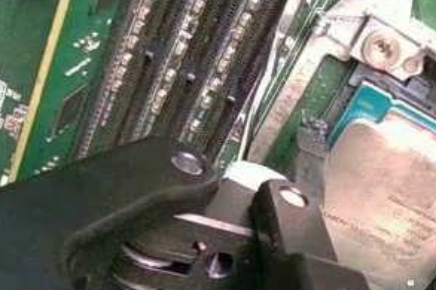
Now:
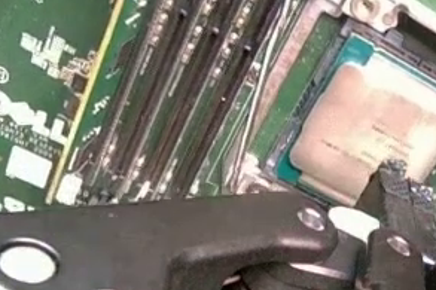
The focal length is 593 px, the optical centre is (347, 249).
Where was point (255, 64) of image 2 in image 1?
[241, 116]
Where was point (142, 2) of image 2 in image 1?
[91, 45]
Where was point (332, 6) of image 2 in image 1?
[339, 48]
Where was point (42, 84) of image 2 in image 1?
out of view
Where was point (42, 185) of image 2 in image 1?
out of view
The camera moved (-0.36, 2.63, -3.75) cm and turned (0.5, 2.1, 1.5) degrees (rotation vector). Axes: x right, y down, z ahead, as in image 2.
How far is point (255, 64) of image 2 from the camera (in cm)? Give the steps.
In image 1: (241, 116)
Lens distortion: small
Without the rotation = (241, 116) rotated by (-0.5, -2.1, -1.5) degrees = (215, 124)
Shift in y = 124 - 64 = 60 px
Pixels from centre = 124 - 249 = -125 px
Depth = (focal length · move down - pixels from centre · move ahead) / shift = (593 · 2.63 - (-125) · (-3.75)) / 60 = (1559.59 - 468.75) / 60 = 1090.84 / 60 = 18.2 cm
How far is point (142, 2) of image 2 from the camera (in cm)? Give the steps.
In image 1: (91, 45)
Lens distortion: small
Without the rotation = (91, 45) rotated by (-0.5, -2.1, -1.5) degrees = (60, 55)
Shift in x = 60 - 142 = -82 px
Pixels from centre = 60 - 347 = -287 px
Depth = (focal length · move right - pixels from centre · move ahead) / shift = (593 · (-0.36) - (-287) · (-3.75)) / (-82) = (-213.48 - 1076.25) / (-82) = -1289.73 / (-82) = 15.7 cm
